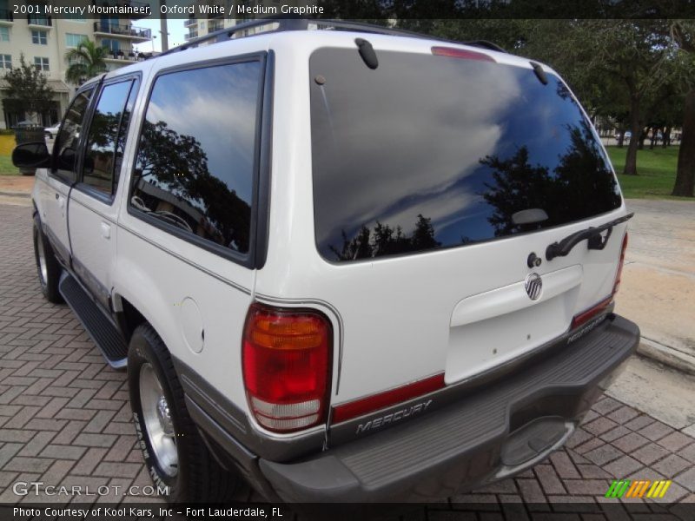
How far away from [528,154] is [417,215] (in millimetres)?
717

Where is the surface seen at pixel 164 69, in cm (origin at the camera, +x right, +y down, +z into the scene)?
(-86, -90, 255)

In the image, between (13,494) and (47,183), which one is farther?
(47,183)

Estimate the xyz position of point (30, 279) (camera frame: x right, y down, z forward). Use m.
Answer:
(-3.62, 0.21, 6.19)

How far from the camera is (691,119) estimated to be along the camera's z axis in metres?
15.7

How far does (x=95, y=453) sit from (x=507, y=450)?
7.21 feet

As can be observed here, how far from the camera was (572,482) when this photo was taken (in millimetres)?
2770

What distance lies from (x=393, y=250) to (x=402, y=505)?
2.79 feet

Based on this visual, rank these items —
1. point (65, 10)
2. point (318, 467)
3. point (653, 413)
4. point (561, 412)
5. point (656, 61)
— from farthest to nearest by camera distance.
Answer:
point (65, 10)
point (656, 61)
point (653, 413)
point (561, 412)
point (318, 467)

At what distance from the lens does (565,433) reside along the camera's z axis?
94.0 inches

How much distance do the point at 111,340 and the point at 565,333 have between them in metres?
2.56

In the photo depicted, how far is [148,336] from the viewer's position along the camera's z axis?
94.7 inches

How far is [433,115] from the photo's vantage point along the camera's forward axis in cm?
202

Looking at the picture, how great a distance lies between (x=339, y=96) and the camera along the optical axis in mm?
1803

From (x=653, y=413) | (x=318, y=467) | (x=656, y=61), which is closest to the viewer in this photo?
(x=318, y=467)

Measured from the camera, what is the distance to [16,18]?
184 ft

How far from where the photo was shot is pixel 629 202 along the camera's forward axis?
491 inches

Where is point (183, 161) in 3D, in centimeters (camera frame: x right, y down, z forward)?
(-68, -41, 224)

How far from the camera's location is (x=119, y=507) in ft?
8.44

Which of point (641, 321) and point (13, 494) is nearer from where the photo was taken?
point (13, 494)

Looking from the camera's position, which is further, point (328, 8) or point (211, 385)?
point (328, 8)

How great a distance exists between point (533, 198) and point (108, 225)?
2.15 metres

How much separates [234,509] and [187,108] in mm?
1827
